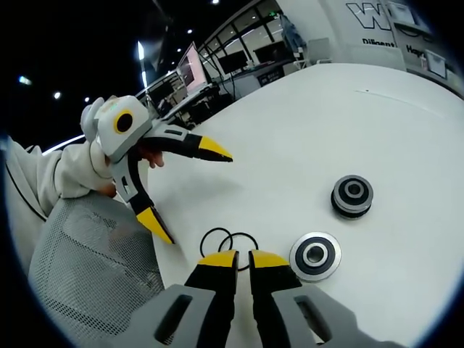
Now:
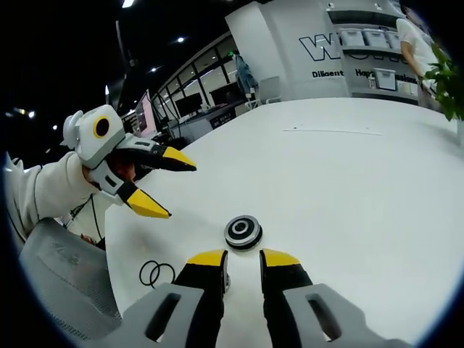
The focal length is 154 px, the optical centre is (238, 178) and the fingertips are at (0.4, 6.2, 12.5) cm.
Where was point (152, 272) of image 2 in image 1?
[223, 243]
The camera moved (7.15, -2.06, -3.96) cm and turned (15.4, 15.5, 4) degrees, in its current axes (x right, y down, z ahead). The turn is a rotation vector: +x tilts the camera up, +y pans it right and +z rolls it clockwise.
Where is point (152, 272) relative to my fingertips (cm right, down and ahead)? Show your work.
Same point in image 1: (223, 243)
Lens distortion: too large to triangulate
Estimated depth ≈ 16.3 cm
Right of the camera ≈ -12.3 cm
Down from the camera ≈ 13.5 cm
Offset = (right, down, depth) − fingertips = (-12.3, 13.5, 16.3) − (0.4, 6.2, 12.5) = (-12.7, 7.3, 3.8) cm
If I closed now, would that point be between the fingertips? no
